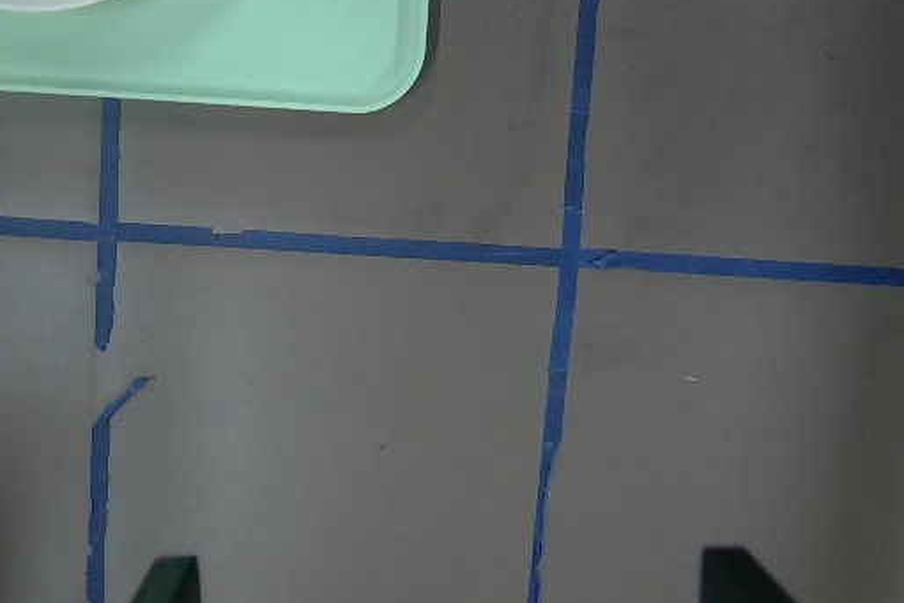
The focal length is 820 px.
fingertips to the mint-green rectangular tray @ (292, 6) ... 32 centimetres.
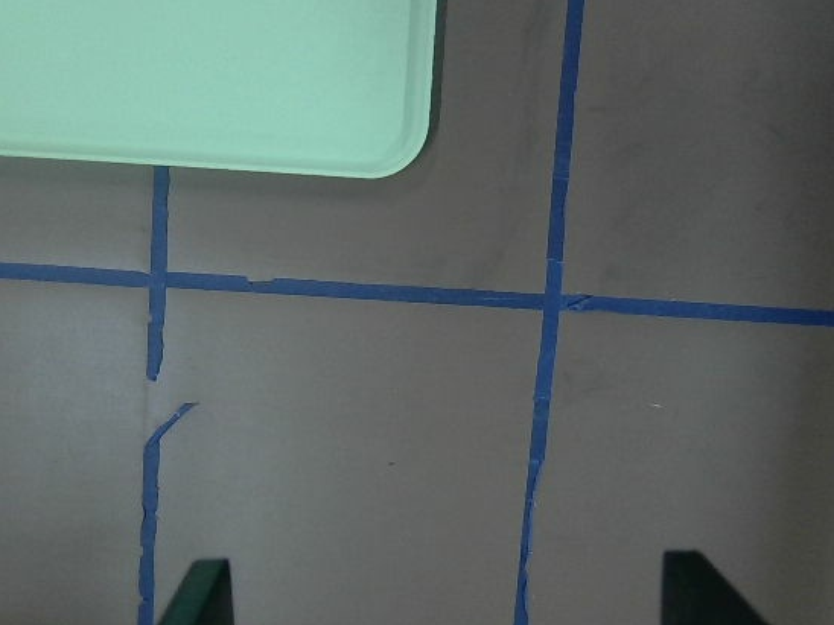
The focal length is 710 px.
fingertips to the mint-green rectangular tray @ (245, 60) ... 34 centimetres.
